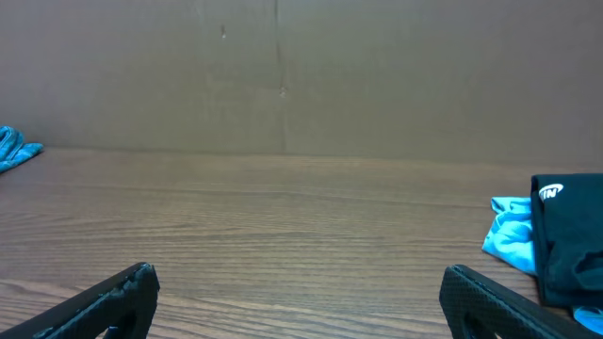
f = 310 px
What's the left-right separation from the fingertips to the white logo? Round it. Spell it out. Right: eleven inches
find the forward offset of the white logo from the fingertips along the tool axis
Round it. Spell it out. Nine inches
